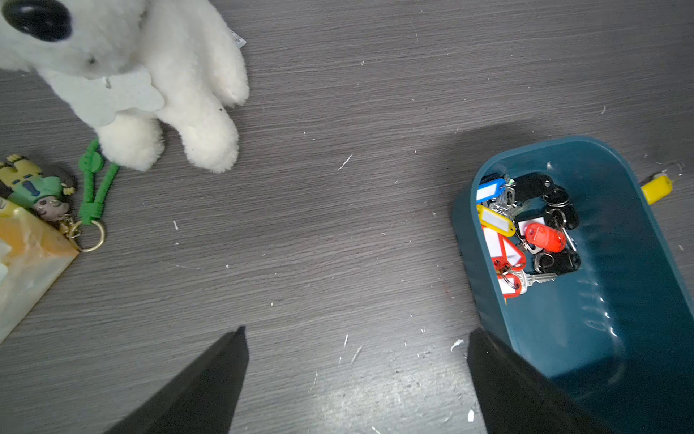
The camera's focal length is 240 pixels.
the small yellow-tagged key at (x=492, y=219) L/R = right
the green-strapped keychain at (x=90, y=213) lateral offset from jaws (centimetres; positive means right) = -26.1
the red-tagged key at (x=543, y=237) horizontal side vs hand = right
